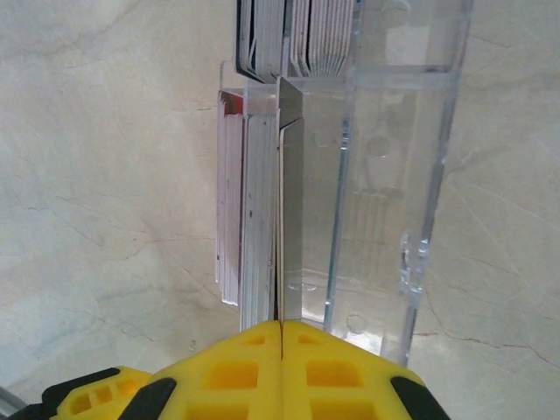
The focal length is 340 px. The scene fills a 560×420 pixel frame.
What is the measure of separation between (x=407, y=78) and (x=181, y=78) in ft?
0.418

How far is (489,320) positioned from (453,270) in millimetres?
30

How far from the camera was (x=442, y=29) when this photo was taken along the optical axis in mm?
149

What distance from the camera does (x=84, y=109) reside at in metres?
0.241

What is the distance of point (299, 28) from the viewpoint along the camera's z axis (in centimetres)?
9.7

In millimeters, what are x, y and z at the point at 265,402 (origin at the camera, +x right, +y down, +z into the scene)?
(-2, 32, 57)

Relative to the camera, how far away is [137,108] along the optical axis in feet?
0.730

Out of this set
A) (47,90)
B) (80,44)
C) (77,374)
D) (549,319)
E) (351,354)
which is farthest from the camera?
(77,374)

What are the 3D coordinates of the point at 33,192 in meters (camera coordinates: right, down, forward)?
(-0.202, -0.016, 0.284)

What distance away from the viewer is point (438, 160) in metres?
0.161

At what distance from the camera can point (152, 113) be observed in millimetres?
219

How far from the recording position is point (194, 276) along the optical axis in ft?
0.770

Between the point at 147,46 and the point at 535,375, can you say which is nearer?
the point at 535,375

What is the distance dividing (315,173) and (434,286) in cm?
8.5

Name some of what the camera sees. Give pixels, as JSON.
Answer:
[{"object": "clear acrylic rack", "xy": [394, 175]}]

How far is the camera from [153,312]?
10.19 inches

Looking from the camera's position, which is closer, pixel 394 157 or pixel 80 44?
pixel 394 157

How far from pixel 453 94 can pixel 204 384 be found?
0.504ft
